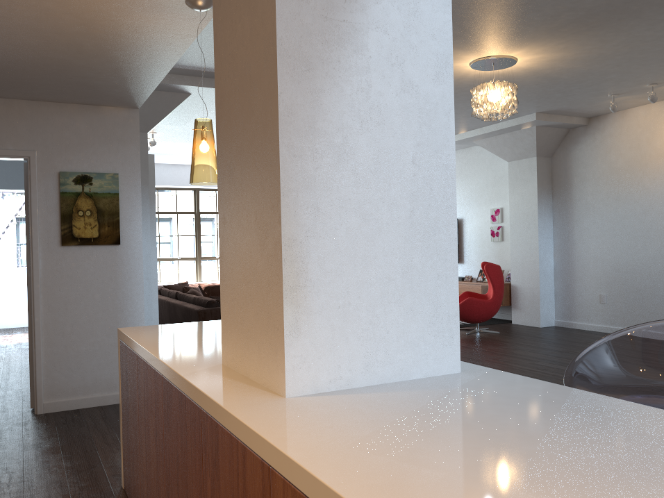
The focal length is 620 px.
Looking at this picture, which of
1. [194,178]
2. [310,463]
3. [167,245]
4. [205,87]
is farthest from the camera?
[167,245]

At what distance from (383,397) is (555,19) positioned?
4.09 m

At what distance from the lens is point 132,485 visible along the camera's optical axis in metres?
3.04

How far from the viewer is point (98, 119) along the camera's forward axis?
5.17m

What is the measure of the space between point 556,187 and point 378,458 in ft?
28.6

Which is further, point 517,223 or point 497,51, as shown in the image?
point 517,223

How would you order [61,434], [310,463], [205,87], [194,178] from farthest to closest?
[205,87] > [61,434] > [194,178] > [310,463]

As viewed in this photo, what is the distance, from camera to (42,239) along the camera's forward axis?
16.3ft

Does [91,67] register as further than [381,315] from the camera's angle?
Yes

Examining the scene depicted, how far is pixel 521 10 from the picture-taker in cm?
454

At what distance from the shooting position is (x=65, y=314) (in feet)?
16.6

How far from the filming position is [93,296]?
5141 millimetres

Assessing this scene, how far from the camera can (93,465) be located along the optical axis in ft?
12.2

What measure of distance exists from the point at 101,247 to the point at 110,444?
68.7 inches

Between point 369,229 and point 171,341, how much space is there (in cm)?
139

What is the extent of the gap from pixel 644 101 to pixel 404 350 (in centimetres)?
718

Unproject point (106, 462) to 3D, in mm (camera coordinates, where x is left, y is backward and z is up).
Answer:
(1363, -3746, -1295)

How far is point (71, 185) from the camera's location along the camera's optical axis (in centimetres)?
504

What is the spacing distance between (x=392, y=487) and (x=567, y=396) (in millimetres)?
771

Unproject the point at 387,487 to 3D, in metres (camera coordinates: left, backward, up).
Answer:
(-0.09, -1.04, -0.40)

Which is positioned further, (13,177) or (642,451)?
(13,177)

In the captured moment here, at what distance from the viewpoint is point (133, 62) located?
4024 mm

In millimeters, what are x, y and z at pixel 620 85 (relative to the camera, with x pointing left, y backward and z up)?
(-3204, -6795, 1820)
